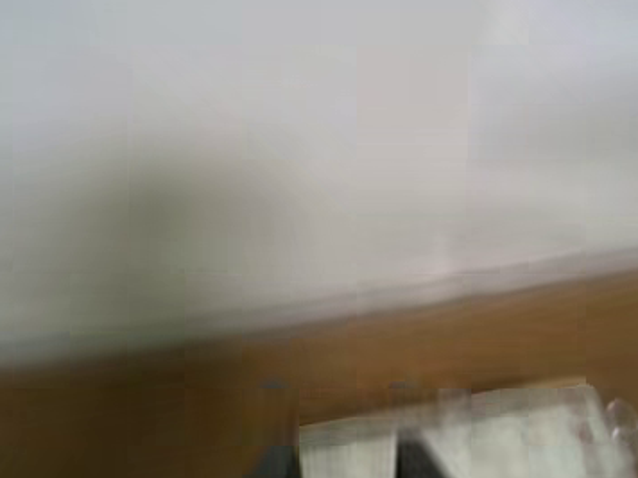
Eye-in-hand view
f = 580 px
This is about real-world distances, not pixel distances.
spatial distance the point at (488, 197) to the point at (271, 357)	216 millimetres
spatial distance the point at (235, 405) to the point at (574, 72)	329 millimetres
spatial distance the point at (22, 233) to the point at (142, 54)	139 millimetres
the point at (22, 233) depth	338 millimetres
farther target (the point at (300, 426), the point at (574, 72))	the point at (300, 426)
